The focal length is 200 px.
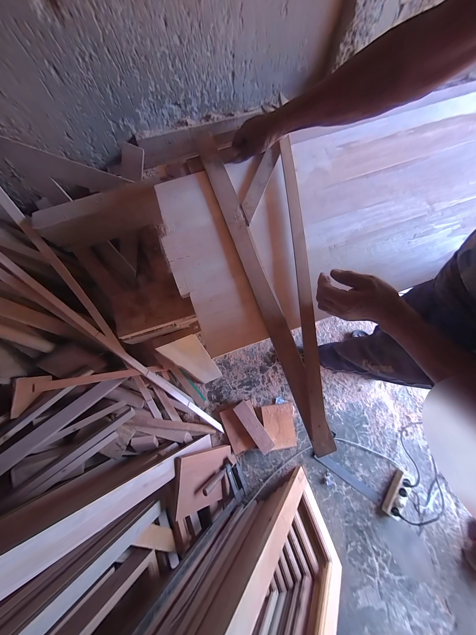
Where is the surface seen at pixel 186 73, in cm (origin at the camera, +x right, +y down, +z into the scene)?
(-15.5, -73.4, 60.7)

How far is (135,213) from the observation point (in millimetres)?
651

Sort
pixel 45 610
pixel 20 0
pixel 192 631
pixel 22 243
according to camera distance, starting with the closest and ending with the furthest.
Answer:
pixel 20 0, pixel 45 610, pixel 192 631, pixel 22 243

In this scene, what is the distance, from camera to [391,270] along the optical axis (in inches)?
18.06

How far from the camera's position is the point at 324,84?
0.348 metres

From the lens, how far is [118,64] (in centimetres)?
55.4

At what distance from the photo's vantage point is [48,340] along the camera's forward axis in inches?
33.23

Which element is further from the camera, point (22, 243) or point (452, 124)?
point (22, 243)

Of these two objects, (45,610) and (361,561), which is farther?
(361,561)

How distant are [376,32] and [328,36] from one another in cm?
15.3

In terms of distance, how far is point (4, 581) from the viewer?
1.369 feet

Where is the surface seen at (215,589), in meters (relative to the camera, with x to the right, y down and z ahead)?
(-0.071, 0.853, 0.633)

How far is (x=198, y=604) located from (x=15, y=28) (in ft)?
5.150

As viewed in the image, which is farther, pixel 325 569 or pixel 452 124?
pixel 325 569

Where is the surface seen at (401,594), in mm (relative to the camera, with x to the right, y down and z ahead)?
(676, 1143, 833)

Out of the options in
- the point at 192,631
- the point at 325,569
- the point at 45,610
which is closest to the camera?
the point at 45,610

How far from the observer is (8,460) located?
757mm

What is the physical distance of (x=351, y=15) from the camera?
1.921 feet

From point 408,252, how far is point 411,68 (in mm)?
320

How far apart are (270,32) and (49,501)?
1.673 m

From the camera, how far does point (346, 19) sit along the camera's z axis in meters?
0.594

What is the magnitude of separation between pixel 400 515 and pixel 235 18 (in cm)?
183.1

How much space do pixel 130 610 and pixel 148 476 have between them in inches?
13.13
